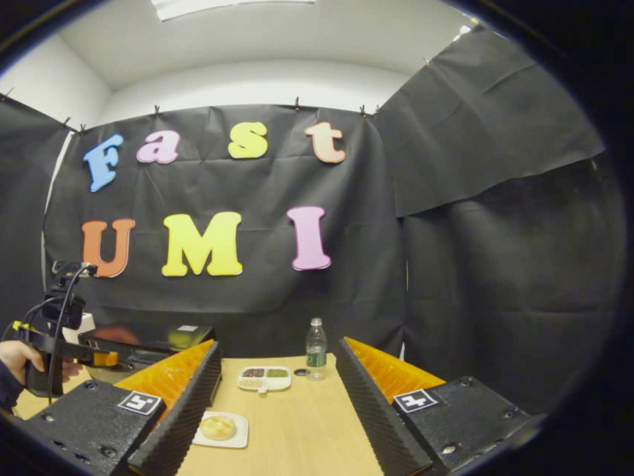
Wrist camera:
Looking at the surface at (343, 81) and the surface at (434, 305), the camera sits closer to the surface at (434, 305).
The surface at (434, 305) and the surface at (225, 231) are 95.7 centimetres apart.
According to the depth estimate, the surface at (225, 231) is 94.3 centimetres from the camera.
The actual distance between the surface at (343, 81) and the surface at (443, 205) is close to 136.5 centimetres.
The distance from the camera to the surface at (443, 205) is 85.6 centimetres.
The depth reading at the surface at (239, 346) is 83.8 centimetres.
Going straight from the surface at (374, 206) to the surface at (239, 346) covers 94.9 centimetres.
